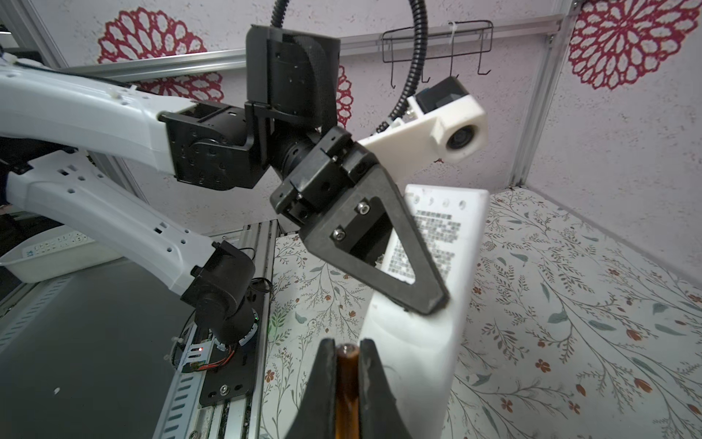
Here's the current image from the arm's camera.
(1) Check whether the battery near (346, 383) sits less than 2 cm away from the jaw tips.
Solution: Yes.
